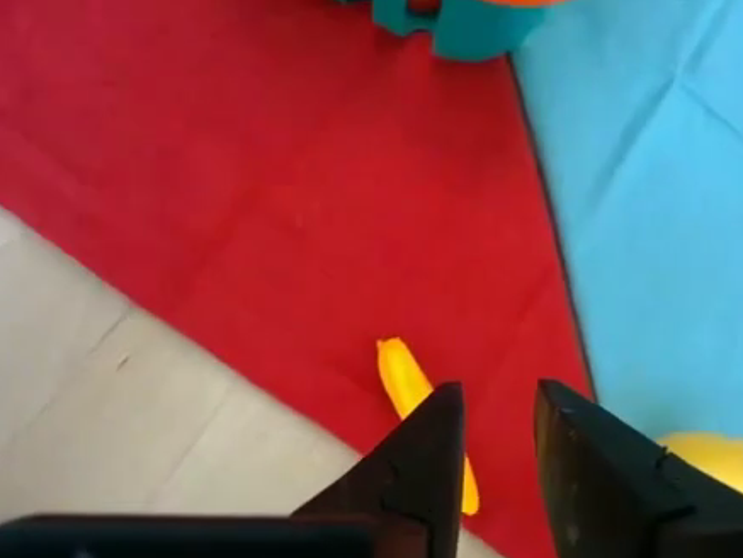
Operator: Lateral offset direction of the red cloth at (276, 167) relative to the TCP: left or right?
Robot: That's left.
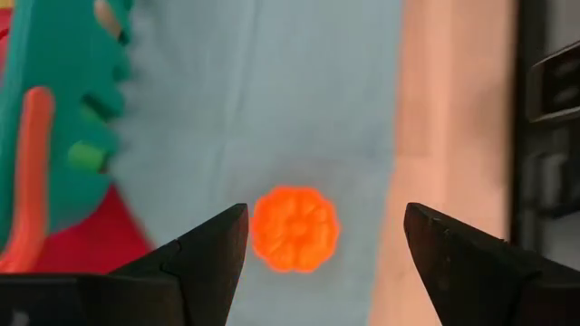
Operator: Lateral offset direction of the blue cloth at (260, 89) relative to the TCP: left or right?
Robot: That's left.
